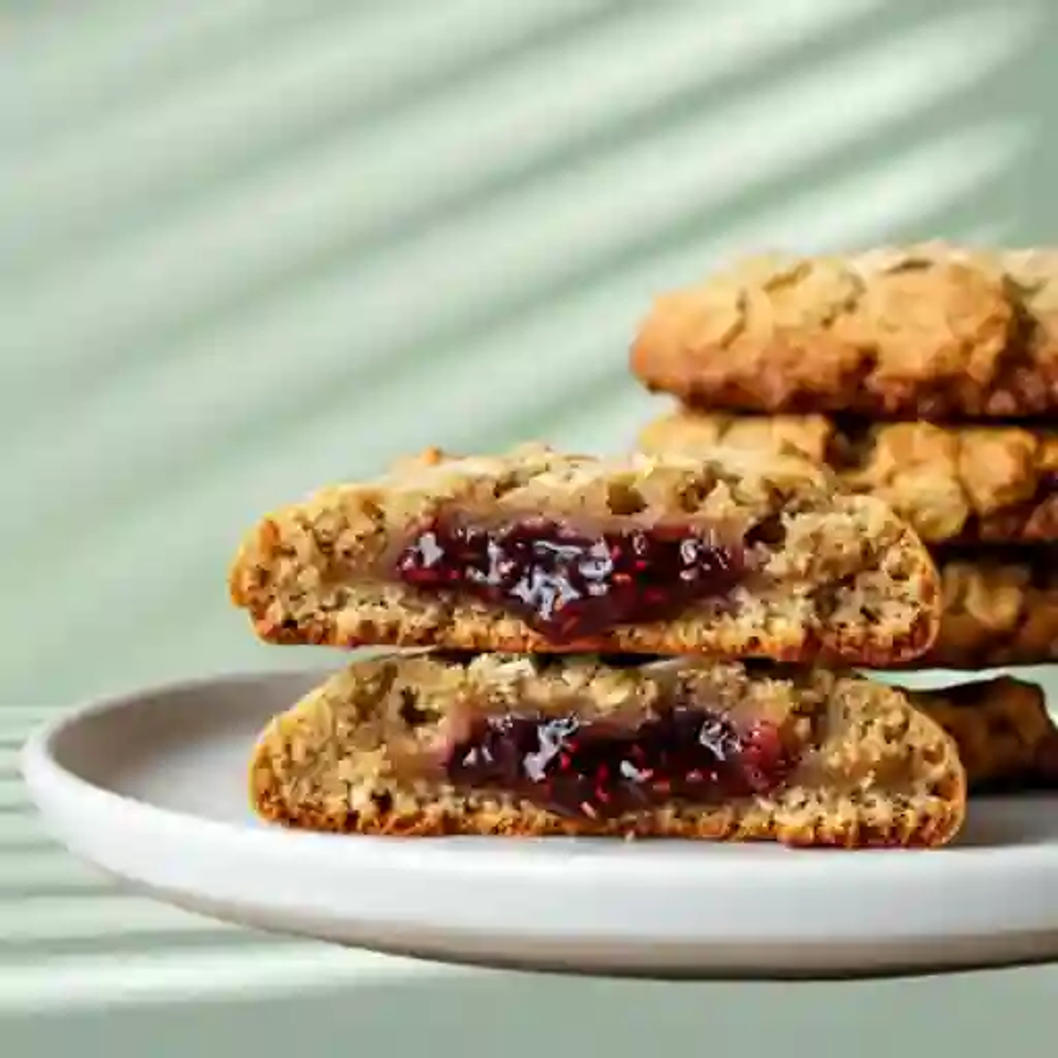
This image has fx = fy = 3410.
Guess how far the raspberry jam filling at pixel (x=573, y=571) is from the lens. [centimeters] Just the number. 40.3
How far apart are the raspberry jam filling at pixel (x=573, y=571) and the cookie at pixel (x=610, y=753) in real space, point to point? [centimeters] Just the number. 2.2
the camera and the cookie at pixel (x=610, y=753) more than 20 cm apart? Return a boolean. true
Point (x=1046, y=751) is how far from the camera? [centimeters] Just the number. 43.6
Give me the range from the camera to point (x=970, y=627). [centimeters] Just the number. 42.8
